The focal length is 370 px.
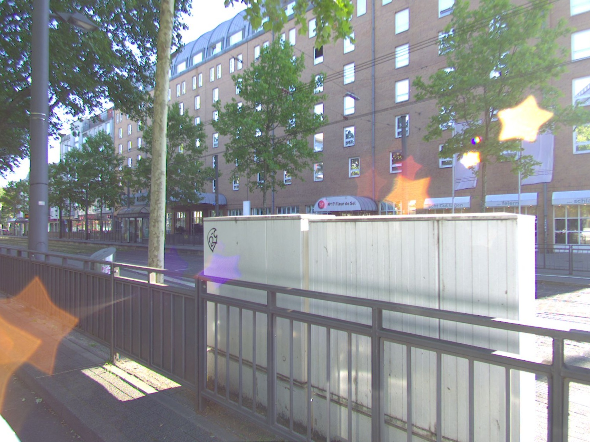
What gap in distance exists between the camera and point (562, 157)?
23724mm

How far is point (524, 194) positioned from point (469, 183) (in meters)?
5.07

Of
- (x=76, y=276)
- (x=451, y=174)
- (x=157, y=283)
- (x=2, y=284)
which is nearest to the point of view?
(x=2, y=284)

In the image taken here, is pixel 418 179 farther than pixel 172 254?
Yes

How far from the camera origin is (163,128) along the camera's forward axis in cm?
412

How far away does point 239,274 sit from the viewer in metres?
12.9

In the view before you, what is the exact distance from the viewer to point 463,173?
22.7 metres

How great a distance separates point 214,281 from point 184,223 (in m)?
40.7

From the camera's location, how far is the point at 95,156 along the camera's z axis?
37.2 metres

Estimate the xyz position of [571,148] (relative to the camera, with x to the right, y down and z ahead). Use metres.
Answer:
(16.62, -4.24, 23.50)

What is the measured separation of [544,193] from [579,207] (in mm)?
1869

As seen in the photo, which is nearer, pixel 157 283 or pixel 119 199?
pixel 157 283

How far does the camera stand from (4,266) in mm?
6306

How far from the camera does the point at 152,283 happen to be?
9.31m

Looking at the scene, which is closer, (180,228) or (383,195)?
(383,195)

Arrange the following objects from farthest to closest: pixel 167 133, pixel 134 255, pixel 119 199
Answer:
pixel 119 199, pixel 134 255, pixel 167 133

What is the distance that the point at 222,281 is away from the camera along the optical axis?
10.9 meters

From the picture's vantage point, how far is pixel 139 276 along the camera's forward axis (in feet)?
33.3

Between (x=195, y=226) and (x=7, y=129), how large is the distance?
27.5 meters

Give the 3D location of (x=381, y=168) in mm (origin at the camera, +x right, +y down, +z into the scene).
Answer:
(7101, -4208, 31083)

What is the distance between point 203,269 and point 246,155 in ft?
27.4

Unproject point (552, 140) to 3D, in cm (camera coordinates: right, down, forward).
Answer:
(1337, -406, 2017)

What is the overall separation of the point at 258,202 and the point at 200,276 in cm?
2834
